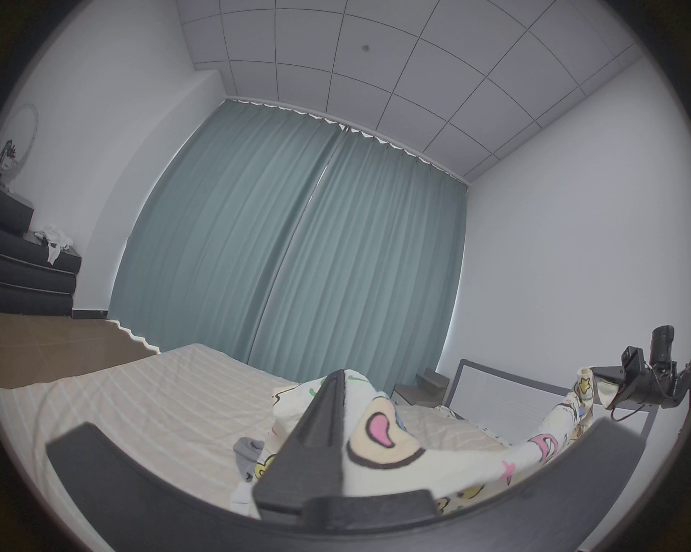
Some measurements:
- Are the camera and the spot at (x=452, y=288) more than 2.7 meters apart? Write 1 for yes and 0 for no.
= 0
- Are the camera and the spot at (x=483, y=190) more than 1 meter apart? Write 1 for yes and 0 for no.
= 1
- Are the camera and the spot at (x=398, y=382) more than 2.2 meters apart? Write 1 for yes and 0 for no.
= 0
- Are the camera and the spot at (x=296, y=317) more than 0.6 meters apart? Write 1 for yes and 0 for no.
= 1
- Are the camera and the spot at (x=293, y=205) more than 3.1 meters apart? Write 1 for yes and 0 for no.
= 0
